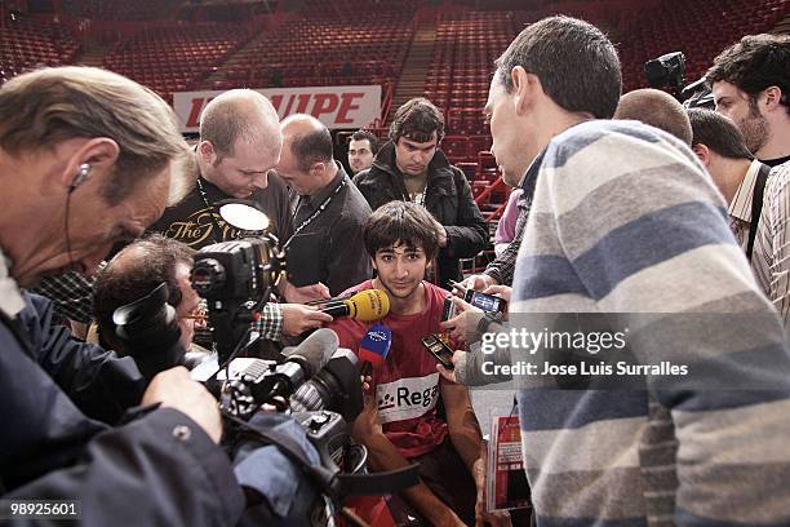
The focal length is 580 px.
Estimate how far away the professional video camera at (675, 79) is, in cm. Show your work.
Opposite edges: (644, 64), (715, 105)
True size ≈ 40.6 cm
Size in the image = √((715 - 644)² + (105 - 64)²) = 82 px
Distance = focal length · true size / size in the image = 580 · 40.6 / 82 = 287.2 cm
